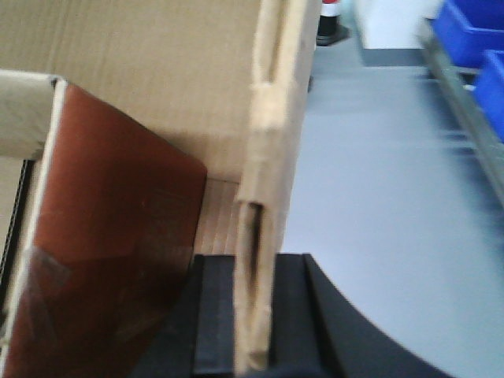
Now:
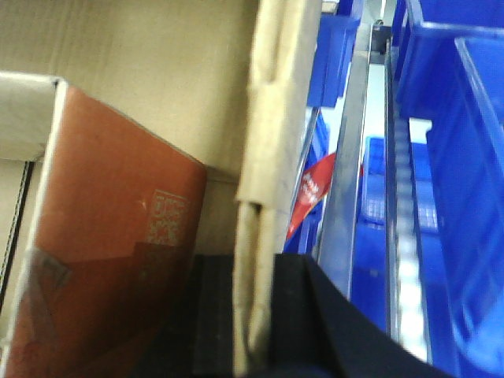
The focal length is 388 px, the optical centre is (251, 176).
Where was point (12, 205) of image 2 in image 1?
[10, 204]
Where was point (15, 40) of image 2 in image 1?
[14, 39]
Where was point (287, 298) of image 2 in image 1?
moved
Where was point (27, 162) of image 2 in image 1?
[25, 161]
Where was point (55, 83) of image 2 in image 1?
[54, 81]
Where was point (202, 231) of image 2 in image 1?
[202, 230]
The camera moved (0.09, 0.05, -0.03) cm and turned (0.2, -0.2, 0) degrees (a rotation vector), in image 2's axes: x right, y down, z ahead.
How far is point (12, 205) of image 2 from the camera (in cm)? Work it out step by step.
Same point in image 1: (10, 204)
Lens distortion: small
With the camera's turn undone = (10, 204) rotated by (-0.2, 0.2, 0) degrees = (12, 205)
Parallax in x = 12 − 12 = 0 px, too small to triangulate
Estimated depth ≈ 26.6 cm
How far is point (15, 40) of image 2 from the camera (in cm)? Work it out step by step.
Same point in image 1: (14, 39)
Lens distortion: small
With the camera's turn undone = (14, 39) rotated by (-0.2, 0.2, 0) degrees = (16, 41)
Parallax in x = 16 − 15 = 1 px, too small to triangulate
Estimated depth ≈ 30.0 cm
